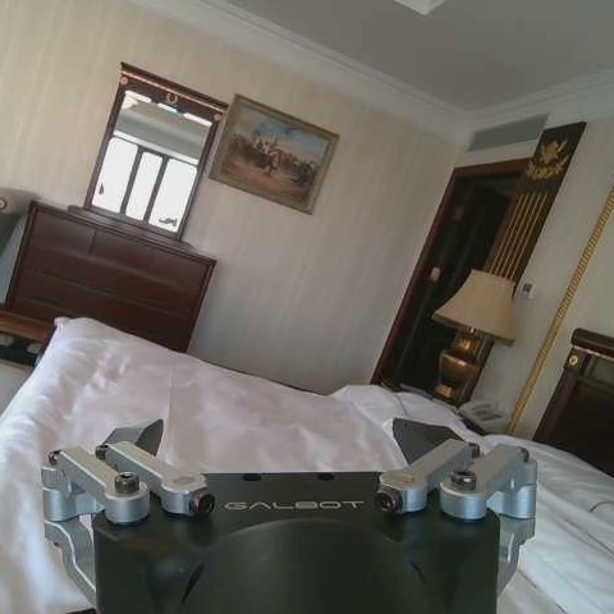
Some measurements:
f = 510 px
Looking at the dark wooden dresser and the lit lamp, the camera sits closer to the lit lamp.
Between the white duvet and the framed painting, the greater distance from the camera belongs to the framed painting.
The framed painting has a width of 0.81 m.
